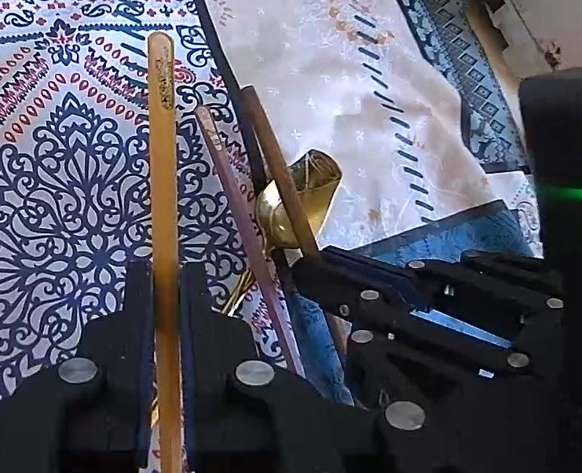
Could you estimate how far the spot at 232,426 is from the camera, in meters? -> It's roughly 0.078 m from the lens.
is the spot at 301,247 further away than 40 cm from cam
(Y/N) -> N
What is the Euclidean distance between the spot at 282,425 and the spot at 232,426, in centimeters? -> Close to 1.0 cm.
